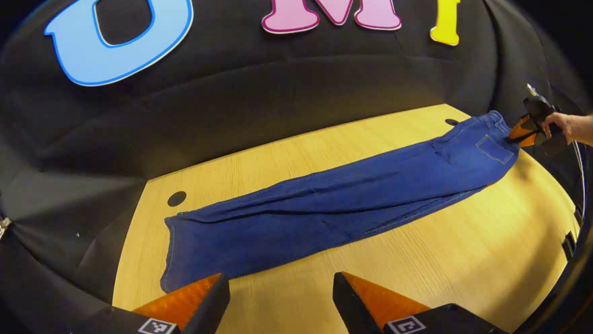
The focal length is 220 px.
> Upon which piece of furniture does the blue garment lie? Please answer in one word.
Table
> How far is the surface at (x=325, y=186) from me, looking through this camera?
In this image, the depth of the surface at (x=325, y=186) is roughly 41.9 cm.
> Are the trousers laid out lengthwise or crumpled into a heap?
The trousers are laid out lengthwise.
> Farther one, the surface at (x=458, y=266) or the surface at (x=117, y=91)?
Of the surface at (x=458, y=266) and the surface at (x=117, y=91), the more remote from the camera is the surface at (x=117, y=91).
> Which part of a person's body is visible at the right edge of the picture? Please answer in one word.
Hand
> is the wooden table seen at (x=455, y=250) nearer to camera compared to the surface at (x=112, y=178)
(Y/N)
Y
> Find the distance between the surface at (x=143, y=298) and the camera.
Seen from the camera, the surface at (x=143, y=298) lies at a depth of 23.4 cm.
